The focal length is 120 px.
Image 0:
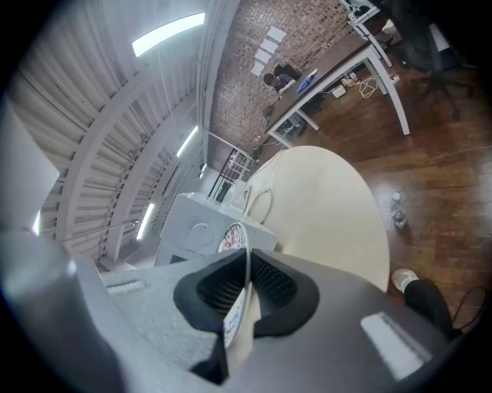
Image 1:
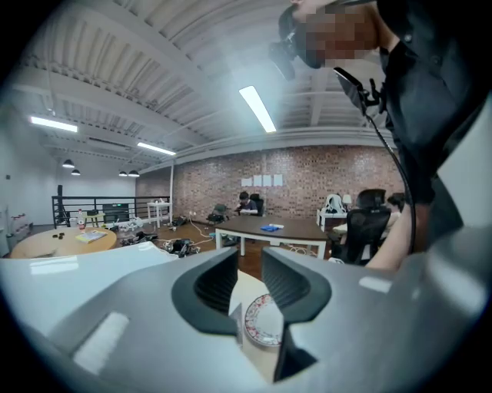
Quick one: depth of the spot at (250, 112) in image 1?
Roughly 90.1 inches.
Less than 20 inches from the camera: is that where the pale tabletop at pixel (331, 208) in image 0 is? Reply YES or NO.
YES.
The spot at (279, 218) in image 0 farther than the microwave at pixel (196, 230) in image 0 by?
Around 5.2 inches, I think.
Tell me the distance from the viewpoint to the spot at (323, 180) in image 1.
99.1 inches from the camera.
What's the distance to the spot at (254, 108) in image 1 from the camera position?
Approximately 56.6 inches.
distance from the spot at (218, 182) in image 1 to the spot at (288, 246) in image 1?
That's roughly 103.5 inches.
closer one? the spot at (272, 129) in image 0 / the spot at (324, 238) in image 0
The spot at (324, 238) in image 0.
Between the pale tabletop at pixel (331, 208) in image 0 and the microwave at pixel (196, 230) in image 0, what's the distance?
10.2 inches
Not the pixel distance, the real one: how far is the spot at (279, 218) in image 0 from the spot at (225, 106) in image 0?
That's roughly 158.2 inches.
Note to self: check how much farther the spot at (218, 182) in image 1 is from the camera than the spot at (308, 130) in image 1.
Something like 53.7 inches.
